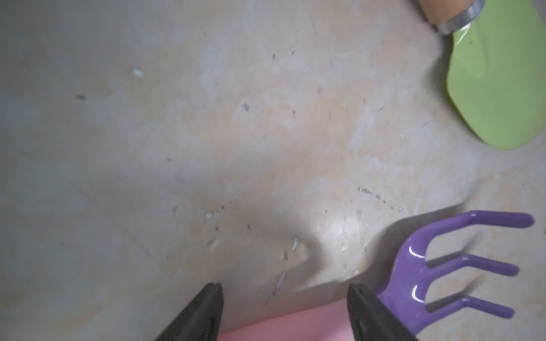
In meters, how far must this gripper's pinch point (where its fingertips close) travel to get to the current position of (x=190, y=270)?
0.04

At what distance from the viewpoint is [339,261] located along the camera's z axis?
0.11m

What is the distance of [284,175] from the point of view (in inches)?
3.81

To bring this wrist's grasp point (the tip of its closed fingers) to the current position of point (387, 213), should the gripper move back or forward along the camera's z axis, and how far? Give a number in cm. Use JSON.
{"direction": "forward", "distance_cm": 2.0}

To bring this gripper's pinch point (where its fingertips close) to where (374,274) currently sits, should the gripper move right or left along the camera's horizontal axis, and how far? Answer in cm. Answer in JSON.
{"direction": "right", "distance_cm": 5.9}

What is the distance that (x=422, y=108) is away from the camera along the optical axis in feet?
0.37

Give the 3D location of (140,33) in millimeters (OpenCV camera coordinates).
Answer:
(-55, -55, 76)

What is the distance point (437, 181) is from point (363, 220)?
0.06 m

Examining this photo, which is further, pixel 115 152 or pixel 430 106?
pixel 430 106

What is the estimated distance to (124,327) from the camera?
0.09 m

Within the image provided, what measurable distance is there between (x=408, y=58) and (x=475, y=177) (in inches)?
3.52

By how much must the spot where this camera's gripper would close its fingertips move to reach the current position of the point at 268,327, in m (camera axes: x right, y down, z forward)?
(-0.006, 0.025, 0.009)

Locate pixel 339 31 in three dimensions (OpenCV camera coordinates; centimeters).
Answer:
(3.0, -6.9, 9.4)

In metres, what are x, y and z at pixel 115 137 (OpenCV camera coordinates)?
(-0.067, -0.016, 0.078)

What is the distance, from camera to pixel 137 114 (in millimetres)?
79

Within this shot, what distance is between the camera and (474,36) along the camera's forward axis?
0.10 meters

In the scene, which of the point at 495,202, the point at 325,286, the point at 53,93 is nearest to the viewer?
the point at 53,93

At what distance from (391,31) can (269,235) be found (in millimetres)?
119

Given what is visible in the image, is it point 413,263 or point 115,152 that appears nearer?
point 115,152

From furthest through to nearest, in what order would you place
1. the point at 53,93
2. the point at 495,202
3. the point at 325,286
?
the point at 495,202 > the point at 325,286 > the point at 53,93

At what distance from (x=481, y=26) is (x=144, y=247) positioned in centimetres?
20.3

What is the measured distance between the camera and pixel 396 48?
103mm

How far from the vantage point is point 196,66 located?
3.22 inches

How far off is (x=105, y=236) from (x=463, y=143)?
202 mm

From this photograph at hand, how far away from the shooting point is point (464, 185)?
0.417 ft

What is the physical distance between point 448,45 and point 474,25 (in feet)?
0.04

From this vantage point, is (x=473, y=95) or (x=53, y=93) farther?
(x=473, y=95)
